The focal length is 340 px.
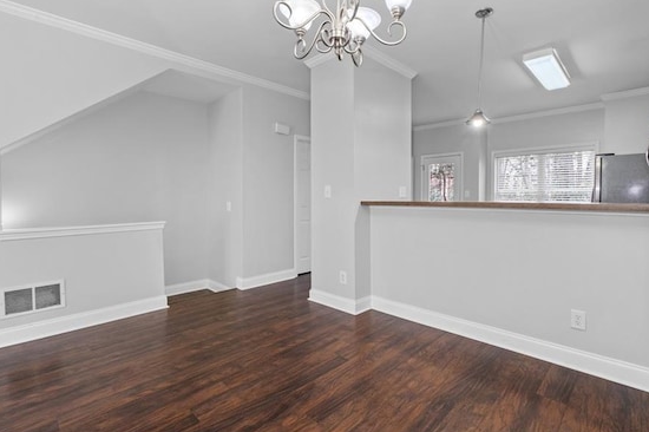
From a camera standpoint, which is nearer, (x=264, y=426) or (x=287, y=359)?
(x=264, y=426)

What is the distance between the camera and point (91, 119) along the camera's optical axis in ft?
12.5

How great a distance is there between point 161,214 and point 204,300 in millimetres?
1300

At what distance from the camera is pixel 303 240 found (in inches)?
197

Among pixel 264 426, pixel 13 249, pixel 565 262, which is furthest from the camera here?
pixel 13 249

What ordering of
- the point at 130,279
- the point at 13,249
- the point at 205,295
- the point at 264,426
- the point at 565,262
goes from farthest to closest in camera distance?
1. the point at 205,295
2. the point at 130,279
3. the point at 13,249
4. the point at 565,262
5. the point at 264,426

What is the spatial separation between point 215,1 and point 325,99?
1.37 metres

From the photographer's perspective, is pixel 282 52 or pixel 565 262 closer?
pixel 565 262

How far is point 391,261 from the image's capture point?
11.1 ft

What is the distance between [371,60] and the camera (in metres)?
3.46

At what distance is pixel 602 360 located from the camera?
2154mm

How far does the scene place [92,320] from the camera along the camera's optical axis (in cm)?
320

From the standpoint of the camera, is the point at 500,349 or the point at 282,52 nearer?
the point at 500,349

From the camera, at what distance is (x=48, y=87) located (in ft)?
9.51

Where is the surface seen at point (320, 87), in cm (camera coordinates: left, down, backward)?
(4, -138, -362)

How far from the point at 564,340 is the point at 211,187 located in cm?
424

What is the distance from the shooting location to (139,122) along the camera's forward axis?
4.19 metres

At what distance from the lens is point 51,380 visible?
2271 mm

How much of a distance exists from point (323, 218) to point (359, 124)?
1.06 metres

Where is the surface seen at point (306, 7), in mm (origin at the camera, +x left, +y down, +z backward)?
(97, -1129, -1816)

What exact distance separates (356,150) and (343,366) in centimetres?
197

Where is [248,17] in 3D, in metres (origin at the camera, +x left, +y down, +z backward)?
(0.62, -1.64, -2.78)

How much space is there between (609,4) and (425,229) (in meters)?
2.22
